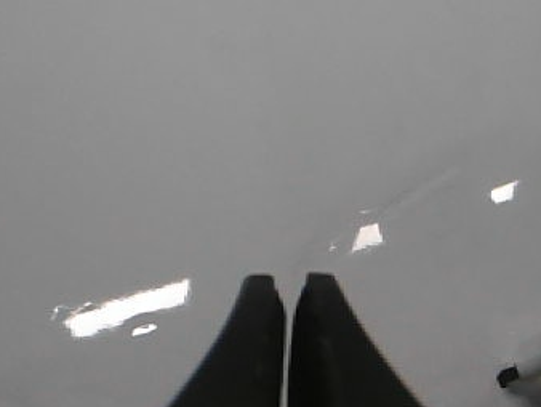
Question: Given the spot at pixel (152, 15) and the spot at pixel (469, 56), return the one closer to the camera. Tell me briefly.
Answer: The spot at pixel (152, 15).

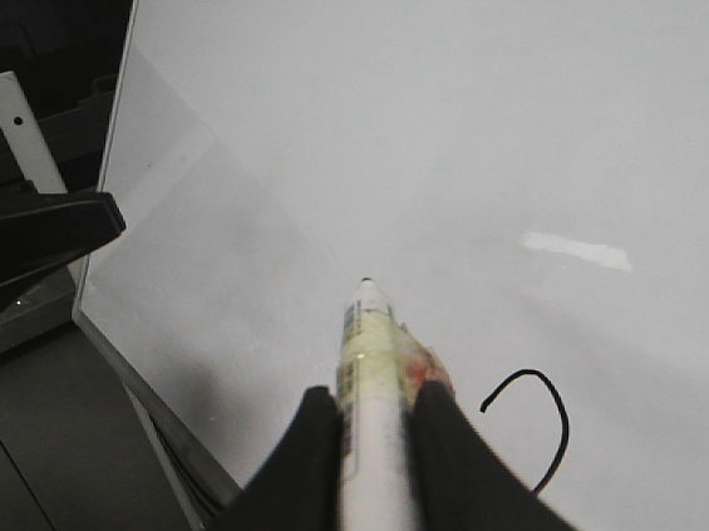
Question: Given the spot at pixel (359, 246) and the marker at (375, 389), return the one closer to the camera. Tell me briefly.
Answer: The marker at (375, 389).

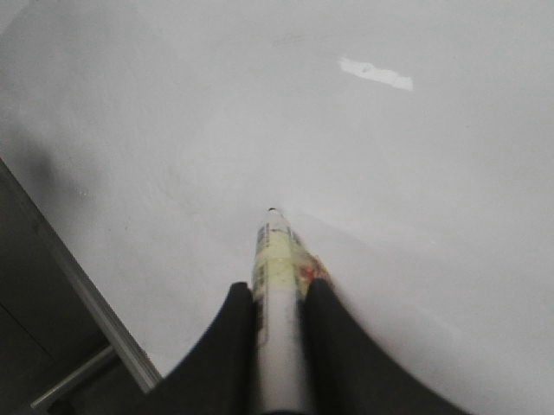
Question: Given the marker at (278, 259) and the spot at pixel (386, 208), return the one closer to the camera. Tell me briefly.
Answer: The marker at (278, 259).

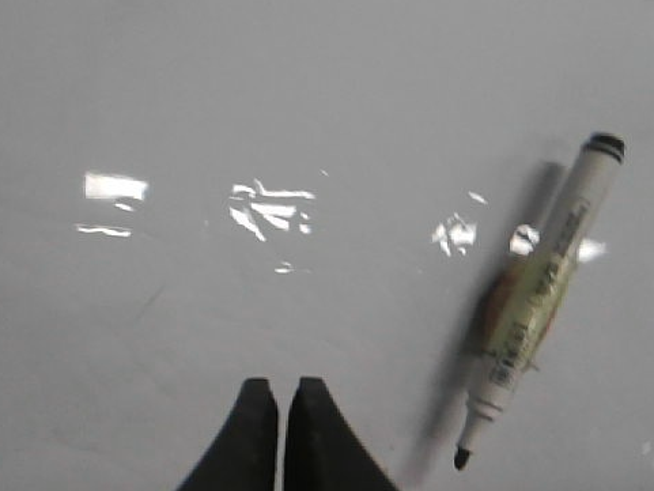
Question: Given the spot at pixel (612, 401) and the marker at (537, 294), return the one closer to the camera. Tell me briefly.
Answer: The marker at (537, 294).

